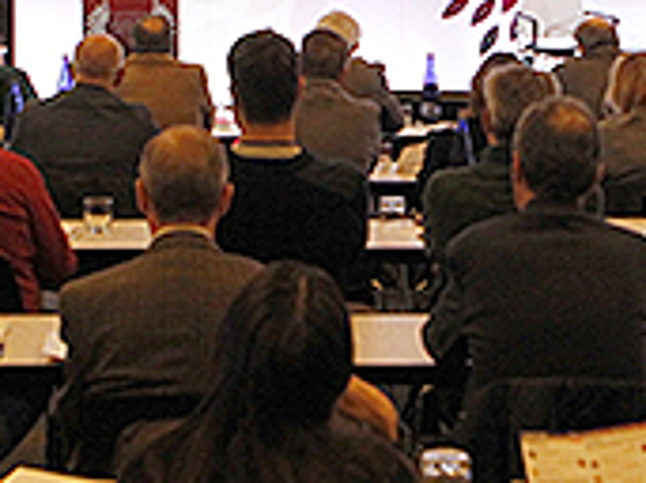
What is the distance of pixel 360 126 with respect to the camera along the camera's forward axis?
6.86m

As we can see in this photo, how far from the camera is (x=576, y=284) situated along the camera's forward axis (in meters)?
3.69

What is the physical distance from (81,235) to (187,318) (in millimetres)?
2271

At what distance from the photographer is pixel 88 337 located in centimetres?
353

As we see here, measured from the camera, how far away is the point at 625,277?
371 centimetres

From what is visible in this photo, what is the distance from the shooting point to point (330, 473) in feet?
7.56

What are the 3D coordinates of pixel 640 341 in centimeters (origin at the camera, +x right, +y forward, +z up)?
(61, 370, -19)

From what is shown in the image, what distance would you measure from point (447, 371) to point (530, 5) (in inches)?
356

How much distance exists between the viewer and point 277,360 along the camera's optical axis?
7.56 ft

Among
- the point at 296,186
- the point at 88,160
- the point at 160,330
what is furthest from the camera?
the point at 88,160

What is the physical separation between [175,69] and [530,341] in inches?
173

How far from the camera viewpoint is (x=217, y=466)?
2298 millimetres

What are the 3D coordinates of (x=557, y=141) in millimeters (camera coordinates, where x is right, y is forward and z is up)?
(456, 3757, 195)

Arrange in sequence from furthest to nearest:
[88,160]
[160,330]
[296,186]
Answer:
[88,160], [296,186], [160,330]

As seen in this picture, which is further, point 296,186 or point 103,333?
point 296,186

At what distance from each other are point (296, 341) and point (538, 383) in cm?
130

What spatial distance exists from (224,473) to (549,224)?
1.60 m

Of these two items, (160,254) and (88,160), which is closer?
(160,254)

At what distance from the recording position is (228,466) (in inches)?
90.3

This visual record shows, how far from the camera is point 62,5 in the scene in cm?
1315

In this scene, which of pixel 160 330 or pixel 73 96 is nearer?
pixel 160 330

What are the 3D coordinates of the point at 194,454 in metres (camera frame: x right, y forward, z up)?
(-0.15, 2.31, -0.25)

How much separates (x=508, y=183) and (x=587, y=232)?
4.11ft
